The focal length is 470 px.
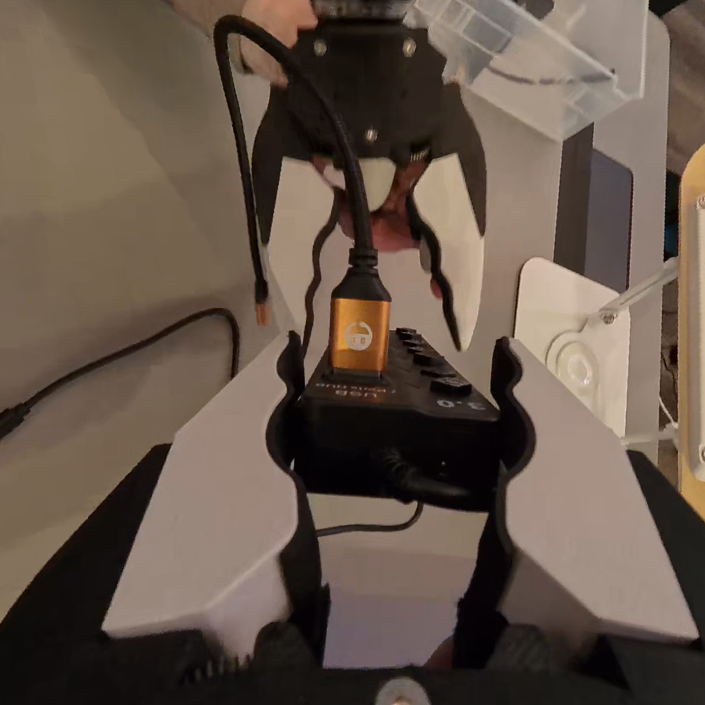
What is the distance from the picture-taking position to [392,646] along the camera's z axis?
0.363m

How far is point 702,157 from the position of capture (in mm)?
364

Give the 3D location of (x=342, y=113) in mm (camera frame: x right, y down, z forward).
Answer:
(-2, -107, 224)

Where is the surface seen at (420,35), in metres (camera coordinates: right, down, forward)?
(0.033, -0.142, 0.222)

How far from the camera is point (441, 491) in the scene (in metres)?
0.095

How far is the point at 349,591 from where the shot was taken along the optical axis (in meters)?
0.361

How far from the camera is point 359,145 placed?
226 millimetres

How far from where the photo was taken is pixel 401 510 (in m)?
0.389

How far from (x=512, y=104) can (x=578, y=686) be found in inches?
22.67

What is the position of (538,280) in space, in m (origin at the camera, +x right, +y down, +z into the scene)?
(0.202, -0.074, 0.491)

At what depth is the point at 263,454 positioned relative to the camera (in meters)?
0.090

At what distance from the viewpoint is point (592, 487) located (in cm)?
7.6

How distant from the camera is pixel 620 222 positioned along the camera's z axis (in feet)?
1.848
